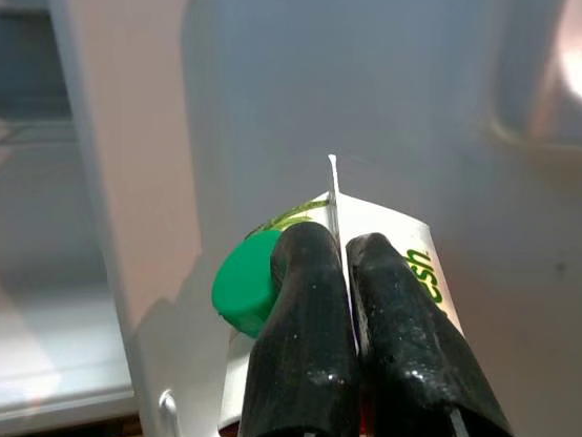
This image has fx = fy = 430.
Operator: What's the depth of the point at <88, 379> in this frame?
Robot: The camera is 33.1 centimetres from the point at <88, 379>.
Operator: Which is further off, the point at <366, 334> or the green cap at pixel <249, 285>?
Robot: Farther: the green cap at pixel <249, 285>
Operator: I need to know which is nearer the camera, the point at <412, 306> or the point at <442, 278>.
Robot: That would be the point at <412, 306>.
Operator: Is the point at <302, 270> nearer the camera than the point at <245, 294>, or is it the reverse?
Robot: Pretty sure it's the point at <302, 270>.
